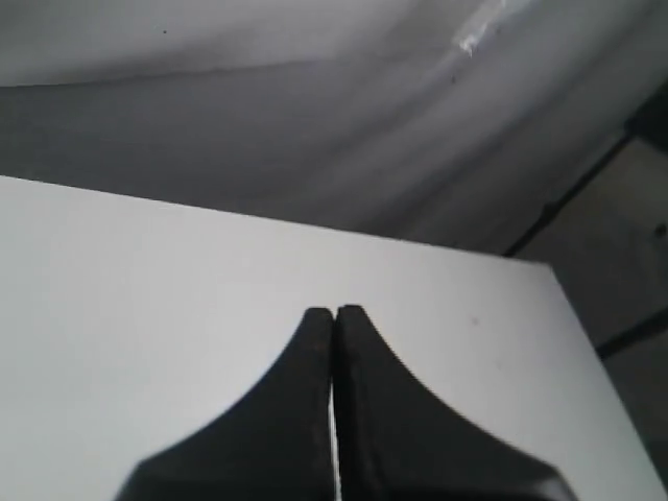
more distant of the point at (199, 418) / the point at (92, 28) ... point at (92, 28)
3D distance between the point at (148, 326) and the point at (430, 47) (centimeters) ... 65.5
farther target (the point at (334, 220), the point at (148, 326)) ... point at (334, 220)
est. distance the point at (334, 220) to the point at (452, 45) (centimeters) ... 49.3
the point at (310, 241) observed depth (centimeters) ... 71.9
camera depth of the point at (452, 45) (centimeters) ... 90.3
